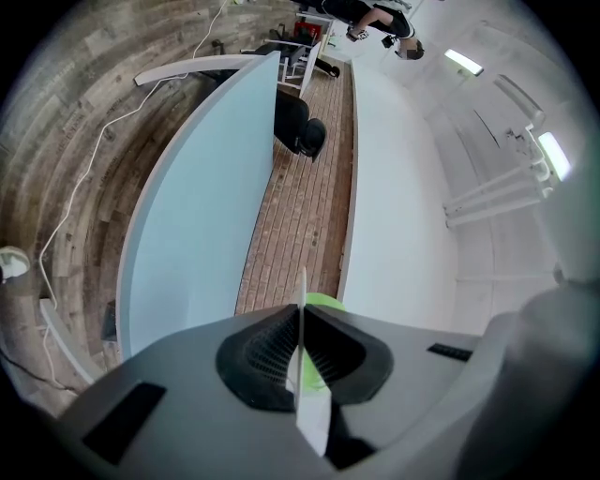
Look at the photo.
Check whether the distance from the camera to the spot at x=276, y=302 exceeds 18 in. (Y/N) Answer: Y
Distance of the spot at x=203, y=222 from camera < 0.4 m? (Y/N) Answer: Y
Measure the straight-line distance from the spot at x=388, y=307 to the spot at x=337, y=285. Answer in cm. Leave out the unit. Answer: 42.5
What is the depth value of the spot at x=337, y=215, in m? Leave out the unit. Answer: 1.064
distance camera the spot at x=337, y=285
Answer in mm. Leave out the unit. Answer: 965
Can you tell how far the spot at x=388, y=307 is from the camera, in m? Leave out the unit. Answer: 0.876
